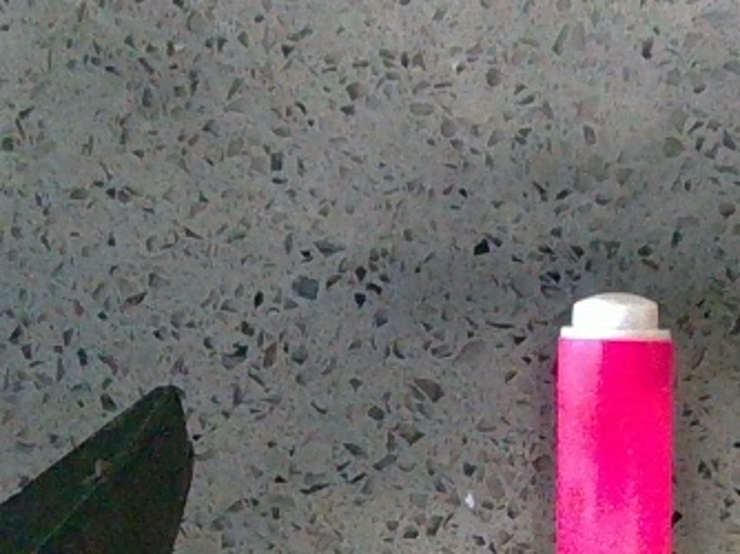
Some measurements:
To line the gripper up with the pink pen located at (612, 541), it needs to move 1.1 centimetres right.
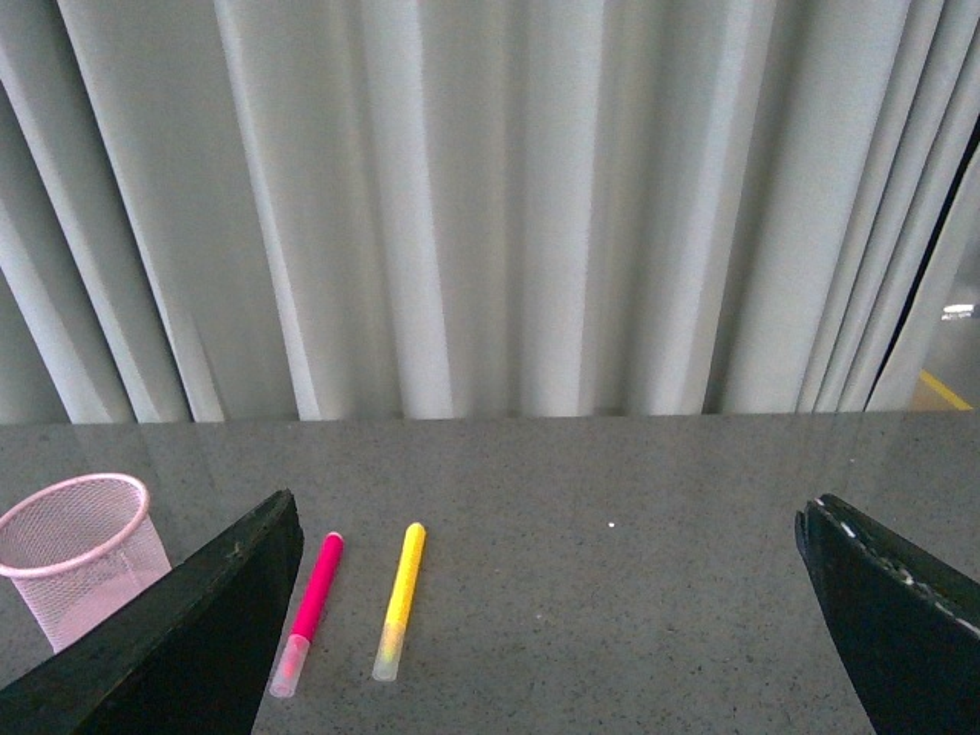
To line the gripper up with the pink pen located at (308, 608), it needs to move 13.7 centimetres left.
